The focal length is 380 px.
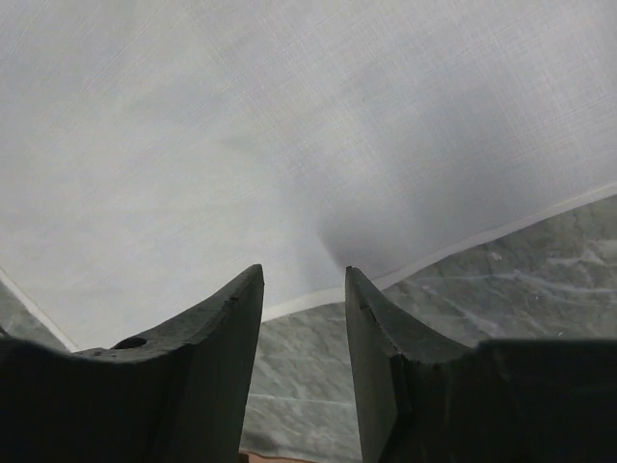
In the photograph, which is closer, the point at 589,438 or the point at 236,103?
the point at 589,438

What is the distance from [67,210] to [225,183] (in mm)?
112

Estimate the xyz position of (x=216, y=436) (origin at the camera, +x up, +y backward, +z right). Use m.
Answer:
(-0.046, -0.083, -0.022)

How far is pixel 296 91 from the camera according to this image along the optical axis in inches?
6.42

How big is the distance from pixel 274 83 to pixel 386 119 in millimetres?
51

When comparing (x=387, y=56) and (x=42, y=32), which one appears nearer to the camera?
(x=387, y=56)

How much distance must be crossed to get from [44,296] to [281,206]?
208mm

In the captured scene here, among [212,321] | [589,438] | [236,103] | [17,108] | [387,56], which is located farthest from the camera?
[17,108]

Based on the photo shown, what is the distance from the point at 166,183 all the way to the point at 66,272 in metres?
0.118

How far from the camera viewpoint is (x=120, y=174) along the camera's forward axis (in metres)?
0.206

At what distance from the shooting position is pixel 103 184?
0.695 feet

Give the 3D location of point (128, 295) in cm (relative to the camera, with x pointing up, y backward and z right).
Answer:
(-4.4, -25.1, -12.5)

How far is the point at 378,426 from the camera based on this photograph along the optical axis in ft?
0.218

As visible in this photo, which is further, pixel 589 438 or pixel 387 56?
pixel 387 56

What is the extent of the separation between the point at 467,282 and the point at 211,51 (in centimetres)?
16.0

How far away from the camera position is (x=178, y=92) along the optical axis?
0.176 m

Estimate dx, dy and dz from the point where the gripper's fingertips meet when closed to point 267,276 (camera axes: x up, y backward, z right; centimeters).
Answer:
(-0.8, -6.6, -2.2)

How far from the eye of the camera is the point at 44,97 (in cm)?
19.4

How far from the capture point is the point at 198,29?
16.0 cm

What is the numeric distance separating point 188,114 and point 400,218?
0.368ft

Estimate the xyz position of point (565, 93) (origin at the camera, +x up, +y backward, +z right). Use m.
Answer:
(0.051, -0.140, 0.093)

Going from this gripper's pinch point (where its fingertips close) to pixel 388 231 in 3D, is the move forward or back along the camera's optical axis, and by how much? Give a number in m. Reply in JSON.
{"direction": "forward", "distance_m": 0.035}

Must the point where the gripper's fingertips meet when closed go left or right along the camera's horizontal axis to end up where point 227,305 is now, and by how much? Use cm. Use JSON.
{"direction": "left", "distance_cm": 1.8}

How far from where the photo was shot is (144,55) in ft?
0.562

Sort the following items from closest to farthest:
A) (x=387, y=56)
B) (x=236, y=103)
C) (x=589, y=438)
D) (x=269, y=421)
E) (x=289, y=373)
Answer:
(x=589, y=438)
(x=387, y=56)
(x=236, y=103)
(x=289, y=373)
(x=269, y=421)

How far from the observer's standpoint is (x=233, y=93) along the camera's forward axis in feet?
0.558

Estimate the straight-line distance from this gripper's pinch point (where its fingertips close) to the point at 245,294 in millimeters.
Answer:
40
